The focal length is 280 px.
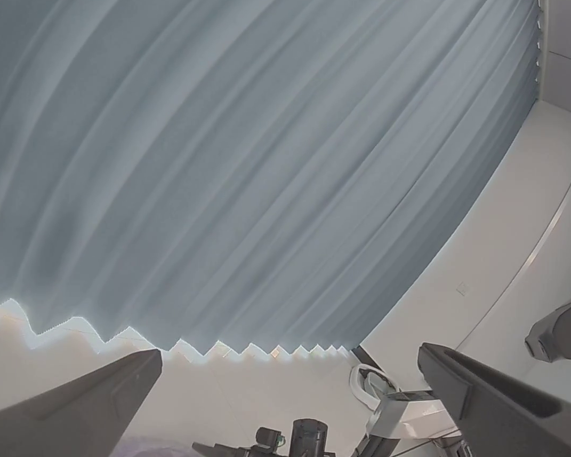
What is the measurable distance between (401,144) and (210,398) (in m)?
1.169

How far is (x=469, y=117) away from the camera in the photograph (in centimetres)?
111.0

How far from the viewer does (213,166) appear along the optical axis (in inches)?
24.72

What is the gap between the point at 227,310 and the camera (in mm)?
967

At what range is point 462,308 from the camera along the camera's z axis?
172.4 cm

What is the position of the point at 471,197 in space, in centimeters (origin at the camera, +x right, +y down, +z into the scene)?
(128.6, -20.2, 168.9)

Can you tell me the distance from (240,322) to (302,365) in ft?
2.127

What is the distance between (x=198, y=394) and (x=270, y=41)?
3.619 ft

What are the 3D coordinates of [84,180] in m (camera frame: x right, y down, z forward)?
(-0.417, -0.096, 0.489)

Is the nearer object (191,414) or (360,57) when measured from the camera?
(360,57)

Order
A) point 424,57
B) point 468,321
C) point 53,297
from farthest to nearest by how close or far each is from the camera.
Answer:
point 468,321, point 424,57, point 53,297

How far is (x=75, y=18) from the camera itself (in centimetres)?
33.1

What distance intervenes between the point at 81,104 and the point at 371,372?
6.904 feet

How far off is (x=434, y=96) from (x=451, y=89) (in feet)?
0.405

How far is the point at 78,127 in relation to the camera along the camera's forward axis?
17.18 inches

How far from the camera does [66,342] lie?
0.669 m

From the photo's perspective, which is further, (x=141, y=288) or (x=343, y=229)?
(x=343, y=229)

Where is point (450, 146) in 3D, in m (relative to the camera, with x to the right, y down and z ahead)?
(0.777, -0.381, 1.151)

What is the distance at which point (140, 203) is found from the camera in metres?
0.594

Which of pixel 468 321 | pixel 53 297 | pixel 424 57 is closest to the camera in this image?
pixel 53 297

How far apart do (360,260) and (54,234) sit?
1167 millimetres

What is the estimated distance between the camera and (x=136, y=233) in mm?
643

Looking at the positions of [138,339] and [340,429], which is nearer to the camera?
[138,339]
